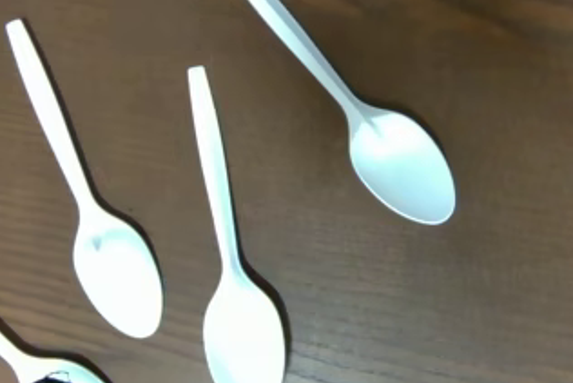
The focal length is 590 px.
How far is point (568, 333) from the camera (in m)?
0.278
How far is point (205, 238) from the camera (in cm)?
28.5
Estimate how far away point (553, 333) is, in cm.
27.8
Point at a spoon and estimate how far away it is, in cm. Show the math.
Position in the image: (116, 269)
Endpoints: (24, 84), (149, 334)
Size in the image = √((149 - 24)² + (334 - 84)²) = 280 px
Physical size ≈ 13.8 cm
Depth = focal length · physical size / size in the image = 590 · 13.8 / 280 = 29.1 cm
